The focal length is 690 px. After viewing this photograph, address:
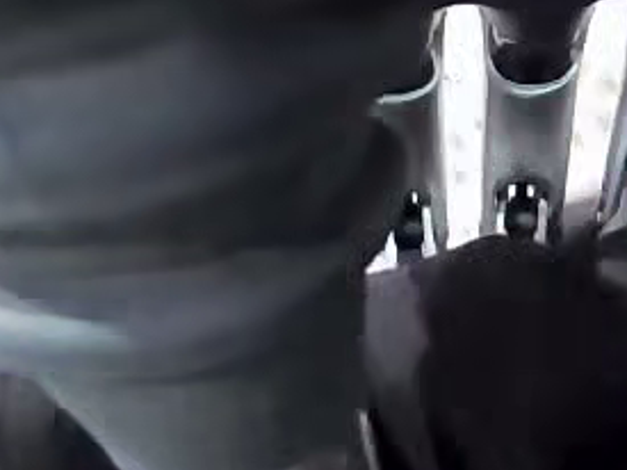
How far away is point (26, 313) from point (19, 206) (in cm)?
1.0

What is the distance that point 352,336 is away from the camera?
2.67 inches

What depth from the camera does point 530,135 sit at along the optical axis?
114 millimetres

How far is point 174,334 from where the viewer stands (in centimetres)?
6.1

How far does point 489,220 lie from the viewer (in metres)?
0.126

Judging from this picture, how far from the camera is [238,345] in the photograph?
0.203 ft

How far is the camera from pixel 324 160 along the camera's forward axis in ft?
0.195

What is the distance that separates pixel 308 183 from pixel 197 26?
1.5 cm

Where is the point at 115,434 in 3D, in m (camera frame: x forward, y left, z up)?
(0.067, 0.019, -0.019)

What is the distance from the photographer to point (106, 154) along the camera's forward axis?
2.09 inches

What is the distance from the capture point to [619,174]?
0.117 m

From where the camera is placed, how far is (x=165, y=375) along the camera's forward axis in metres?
0.063

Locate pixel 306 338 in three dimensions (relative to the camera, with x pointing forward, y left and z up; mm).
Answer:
(64, 1, -10)

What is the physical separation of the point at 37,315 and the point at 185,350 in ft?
0.038

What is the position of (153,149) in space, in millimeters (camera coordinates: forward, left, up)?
(53, 11, 6)
